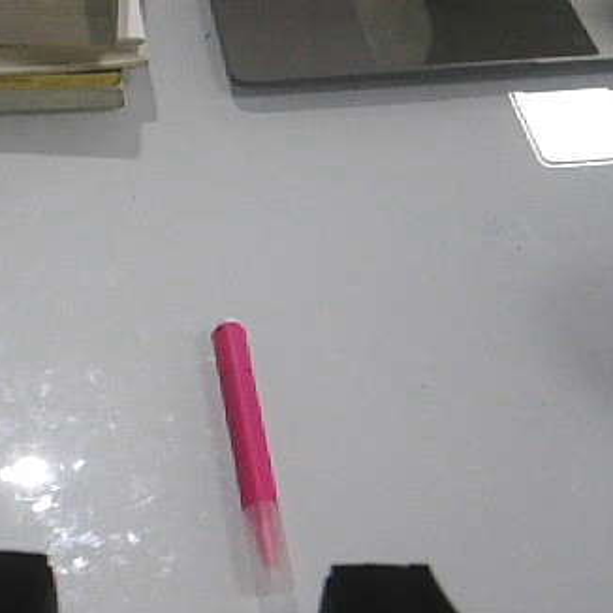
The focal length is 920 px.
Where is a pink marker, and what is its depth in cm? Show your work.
Pixel: (243, 412)
Opposite edges: (228, 322), (275, 593)
Apparent span = √((275 - 228)² + (593 - 322)²) = 275 px
Real span ≈ 12.5 cm
Depth = focal length × real span / apparent span = 920 × 12.5 / 275 = 41.8 cm
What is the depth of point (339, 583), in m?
0.11
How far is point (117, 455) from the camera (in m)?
0.40
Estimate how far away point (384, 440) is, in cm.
40.8
